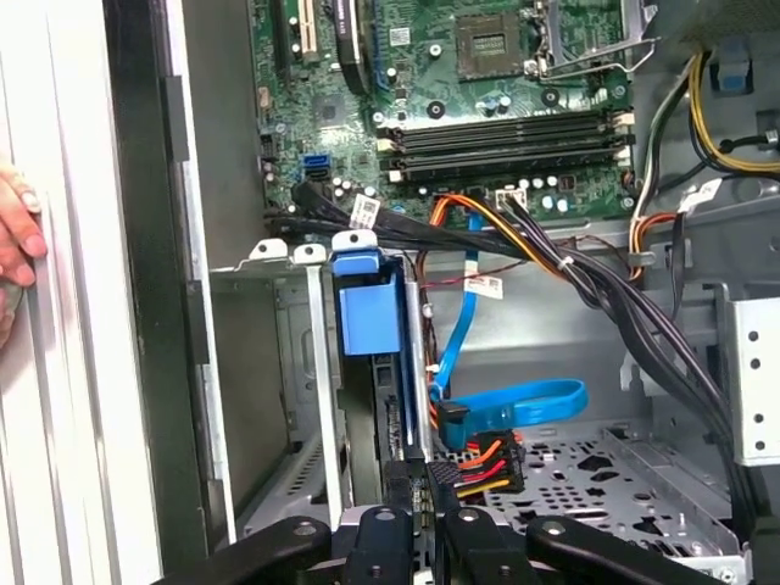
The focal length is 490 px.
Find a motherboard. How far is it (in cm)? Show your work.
Pixel: (399, 102)
Opposite edges: (258, 110), (630, 110)
Apparent size = 630 - 258 = 372 px
Actual size ≈ 24.2 cm
Depth = focal length · actual size / apparent size = 490 · 24.2 / 372 = 31.9 cm
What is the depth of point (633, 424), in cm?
33.4
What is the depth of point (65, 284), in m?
0.365
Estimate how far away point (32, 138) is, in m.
0.361
